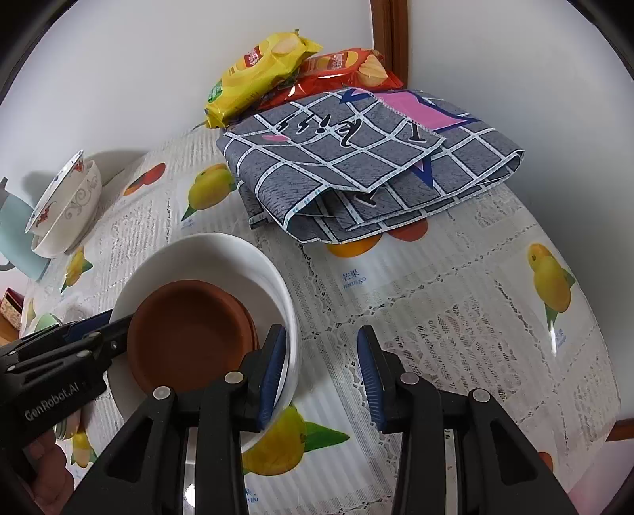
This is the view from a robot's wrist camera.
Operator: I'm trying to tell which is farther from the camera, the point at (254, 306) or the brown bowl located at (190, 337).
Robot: the point at (254, 306)
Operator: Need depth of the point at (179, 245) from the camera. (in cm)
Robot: approximately 12.7 cm
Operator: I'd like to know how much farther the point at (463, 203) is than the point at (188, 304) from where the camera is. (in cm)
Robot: approximately 6.1 cm
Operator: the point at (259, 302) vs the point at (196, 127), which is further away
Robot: the point at (196, 127)
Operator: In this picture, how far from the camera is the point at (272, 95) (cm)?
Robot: approximately 27.4 cm
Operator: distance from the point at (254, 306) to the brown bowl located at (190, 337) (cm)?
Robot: approximately 4.2 cm
